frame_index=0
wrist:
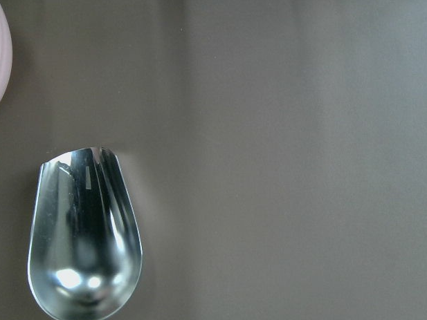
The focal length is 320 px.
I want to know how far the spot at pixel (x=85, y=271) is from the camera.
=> 27.3 centimeters
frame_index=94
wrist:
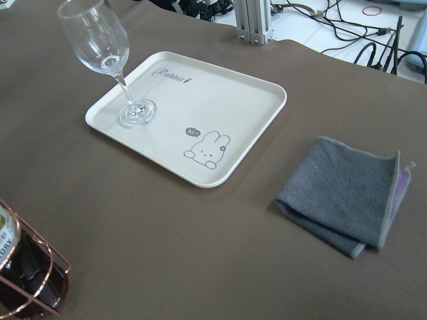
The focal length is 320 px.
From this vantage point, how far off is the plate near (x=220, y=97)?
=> 54.7 centimeters
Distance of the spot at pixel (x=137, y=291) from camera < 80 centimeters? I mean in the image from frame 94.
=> yep
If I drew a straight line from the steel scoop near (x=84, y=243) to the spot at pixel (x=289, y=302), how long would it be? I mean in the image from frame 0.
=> 19.1 centimeters
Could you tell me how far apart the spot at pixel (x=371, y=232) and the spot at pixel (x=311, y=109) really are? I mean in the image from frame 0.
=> 12.5 centimeters
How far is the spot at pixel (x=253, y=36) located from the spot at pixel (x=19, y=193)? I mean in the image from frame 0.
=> 26.6 centimeters
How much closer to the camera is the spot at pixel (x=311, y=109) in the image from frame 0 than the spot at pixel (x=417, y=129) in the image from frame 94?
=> 13.8 centimeters
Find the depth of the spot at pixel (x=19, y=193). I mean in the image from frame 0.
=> 30.5 centimeters
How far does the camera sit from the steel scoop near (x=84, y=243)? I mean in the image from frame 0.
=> 27.5 centimeters
